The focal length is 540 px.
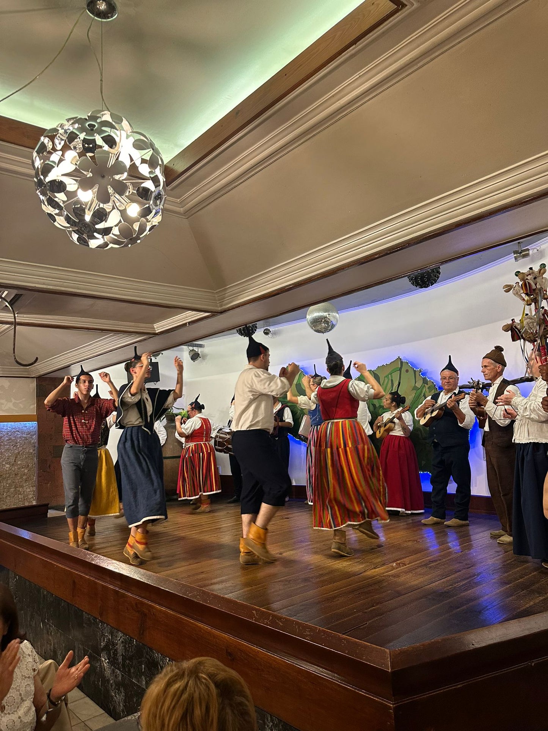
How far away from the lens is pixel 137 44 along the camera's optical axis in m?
2.55

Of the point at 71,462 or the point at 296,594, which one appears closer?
the point at 296,594

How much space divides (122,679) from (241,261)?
2814mm

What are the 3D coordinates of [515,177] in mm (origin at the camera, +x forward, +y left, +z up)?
(2523, -1141, 885)

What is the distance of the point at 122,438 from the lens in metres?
4.30

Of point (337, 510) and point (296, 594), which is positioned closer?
point (296, 594)

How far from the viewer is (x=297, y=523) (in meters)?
5.55

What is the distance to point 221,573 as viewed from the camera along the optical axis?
3600 mm

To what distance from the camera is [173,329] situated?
17.6 ft

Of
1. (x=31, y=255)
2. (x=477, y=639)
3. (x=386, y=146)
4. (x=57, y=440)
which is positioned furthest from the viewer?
(x=57, y=440)

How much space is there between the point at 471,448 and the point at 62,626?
439 centimetres

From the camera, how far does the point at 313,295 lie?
4.09 m

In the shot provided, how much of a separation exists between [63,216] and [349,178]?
1621mm

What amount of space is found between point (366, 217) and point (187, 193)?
1.24m

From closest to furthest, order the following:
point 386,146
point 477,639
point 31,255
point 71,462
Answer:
point 477,639, point 386,146, point 31,255, point 71,462

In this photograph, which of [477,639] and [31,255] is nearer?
[477,639]

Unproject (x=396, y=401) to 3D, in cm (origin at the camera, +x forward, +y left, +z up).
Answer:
(630, -144, -43)

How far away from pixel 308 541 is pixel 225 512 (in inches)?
101

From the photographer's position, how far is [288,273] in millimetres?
3783

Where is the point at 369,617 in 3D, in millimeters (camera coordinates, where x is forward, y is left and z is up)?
(2604, -463, -1223)

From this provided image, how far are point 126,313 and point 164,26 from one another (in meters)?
2.93

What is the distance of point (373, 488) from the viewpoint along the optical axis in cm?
407

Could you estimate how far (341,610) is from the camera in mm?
2707
